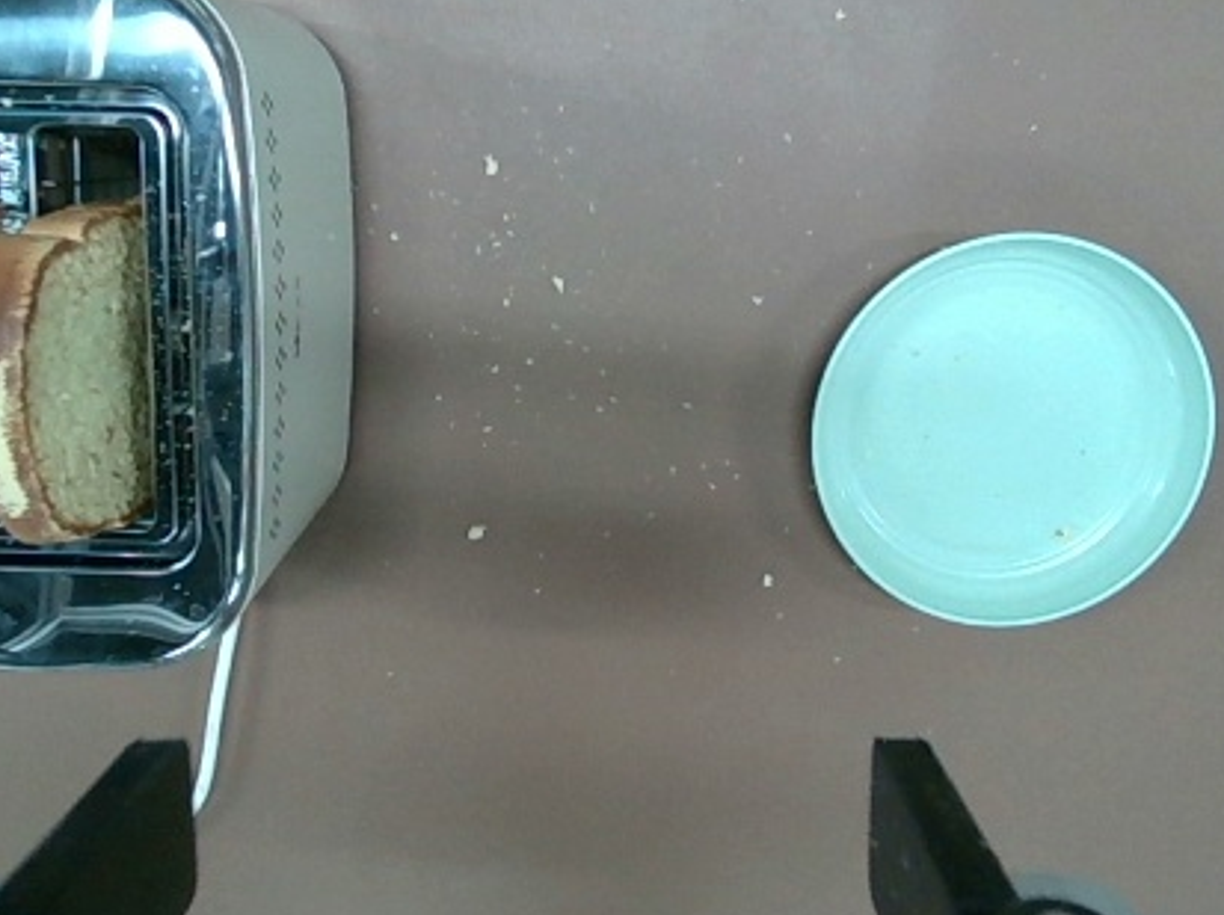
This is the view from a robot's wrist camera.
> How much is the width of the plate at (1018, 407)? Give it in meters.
Around 0.200 meters
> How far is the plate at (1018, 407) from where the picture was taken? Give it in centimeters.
Around 57.5 centimeters
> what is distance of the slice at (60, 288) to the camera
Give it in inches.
Around 13.6 inches
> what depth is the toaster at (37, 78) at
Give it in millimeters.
Around 369 millimeters
